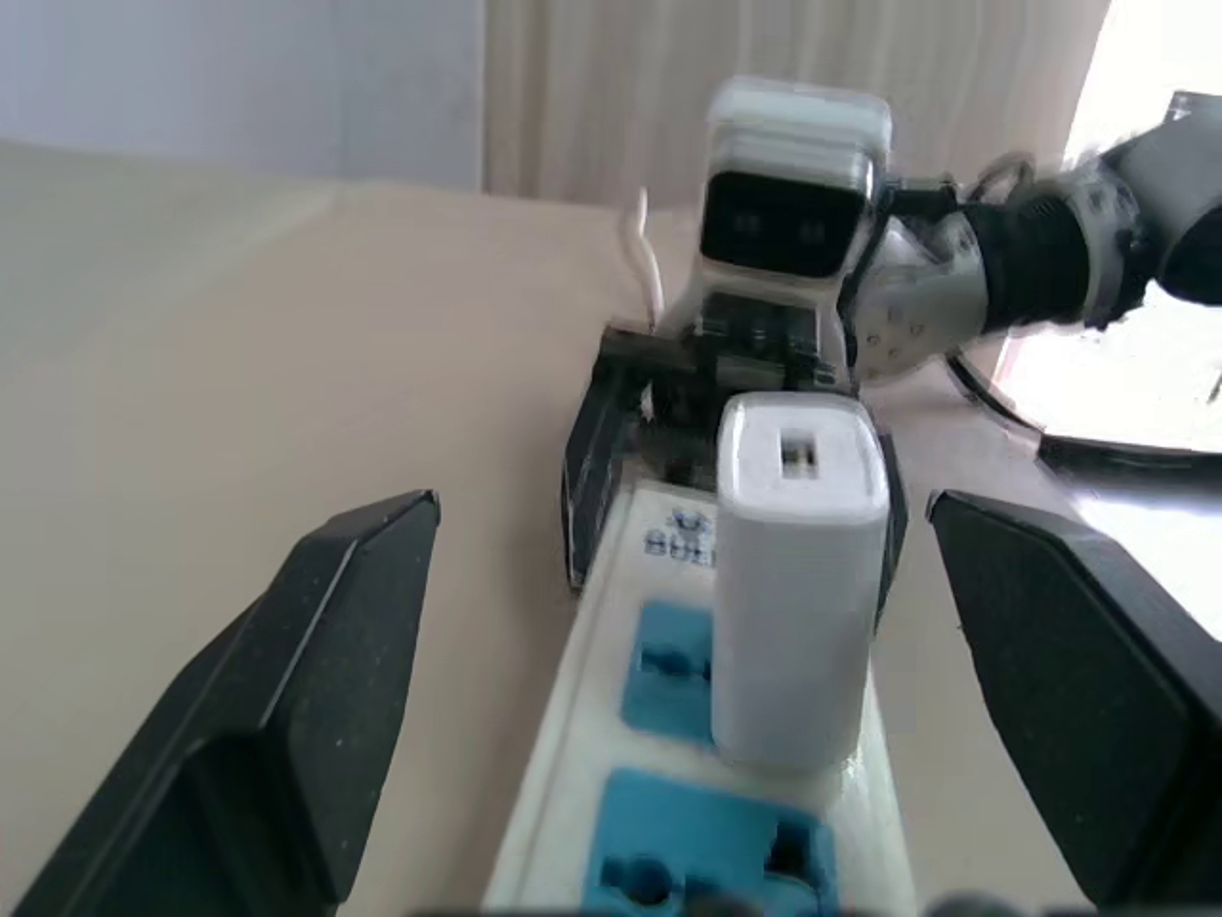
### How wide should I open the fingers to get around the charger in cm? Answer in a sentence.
The real-world width of the charger is close to 2.2 cm.

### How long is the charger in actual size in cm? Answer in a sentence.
The longest visible dimension of the charger is 5.9 cm.

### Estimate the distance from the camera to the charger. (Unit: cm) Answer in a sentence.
The camera is separated from the charger by 10.0 cm.

